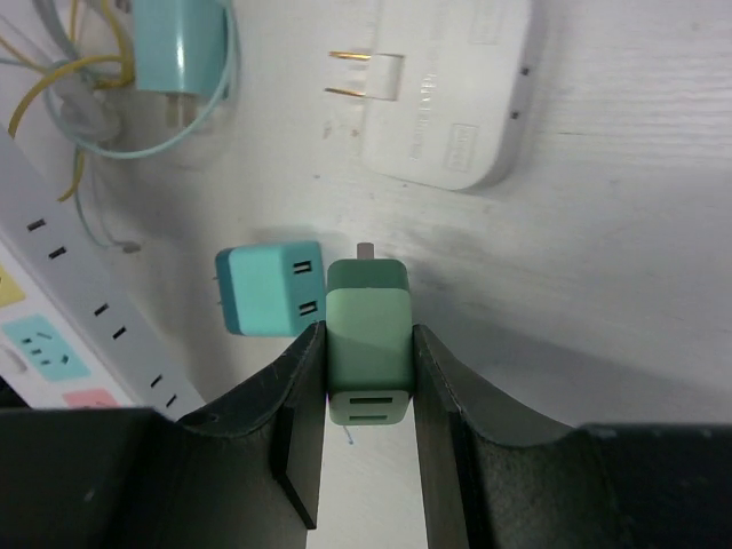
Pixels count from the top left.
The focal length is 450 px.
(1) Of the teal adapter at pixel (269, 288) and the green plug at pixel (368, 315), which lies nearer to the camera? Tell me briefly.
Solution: I'd say the green plug.
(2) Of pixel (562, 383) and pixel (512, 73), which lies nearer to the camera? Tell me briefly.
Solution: I'd say pixel (512, 73).
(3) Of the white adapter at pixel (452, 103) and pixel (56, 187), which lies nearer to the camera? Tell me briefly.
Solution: I'd say the white adapter at pixel (452, 103).
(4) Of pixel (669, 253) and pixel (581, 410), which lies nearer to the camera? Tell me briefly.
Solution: I'd say pixel (669, 253).
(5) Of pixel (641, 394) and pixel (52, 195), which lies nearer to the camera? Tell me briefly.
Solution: I'd say pixel (641, 394).
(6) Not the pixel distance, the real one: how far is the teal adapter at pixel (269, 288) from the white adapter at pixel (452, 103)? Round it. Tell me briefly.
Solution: Approximately 10cm.
